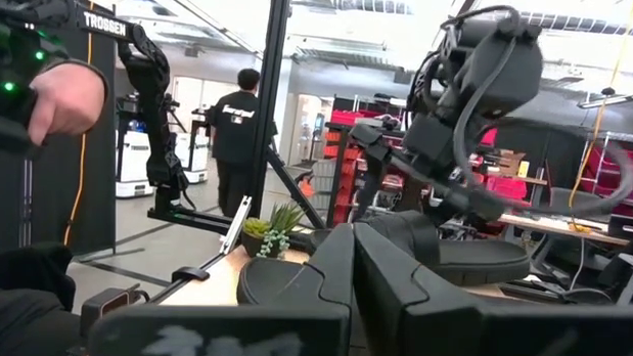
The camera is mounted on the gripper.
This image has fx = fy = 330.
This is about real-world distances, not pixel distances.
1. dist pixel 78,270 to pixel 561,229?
3.01 m
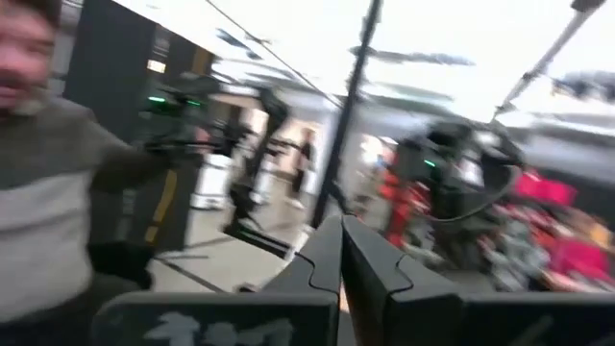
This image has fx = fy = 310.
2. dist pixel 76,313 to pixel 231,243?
2.48 m
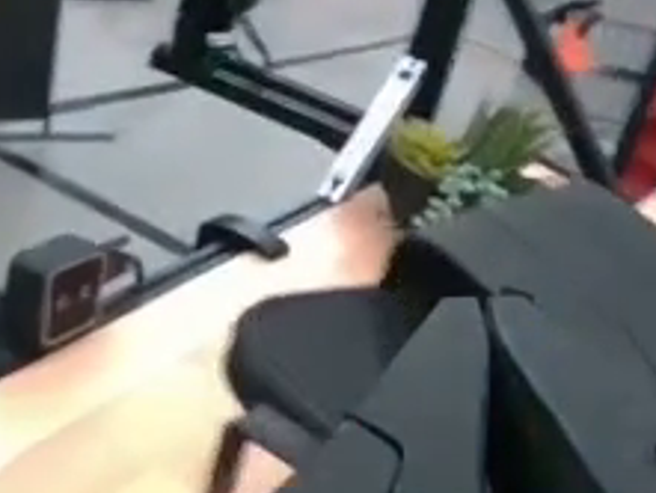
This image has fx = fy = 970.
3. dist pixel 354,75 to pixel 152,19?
0.90 m
